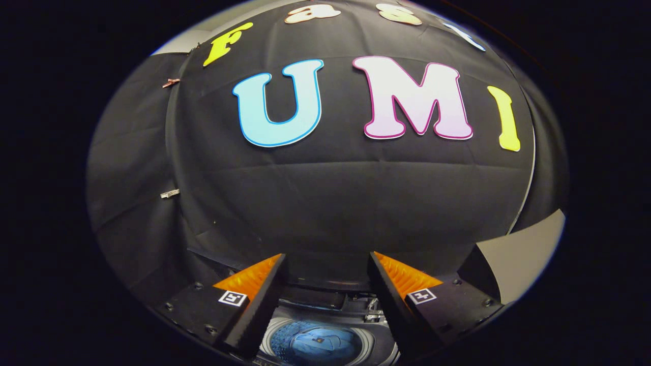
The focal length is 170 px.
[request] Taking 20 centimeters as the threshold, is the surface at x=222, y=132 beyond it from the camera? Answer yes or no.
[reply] yes
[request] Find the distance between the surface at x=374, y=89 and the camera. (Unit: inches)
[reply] 14.6 inches
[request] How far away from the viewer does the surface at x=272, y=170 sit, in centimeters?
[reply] 49.9 centimeters
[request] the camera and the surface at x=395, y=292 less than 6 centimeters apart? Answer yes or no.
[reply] no
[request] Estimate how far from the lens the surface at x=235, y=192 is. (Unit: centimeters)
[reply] 55.1 centimeters
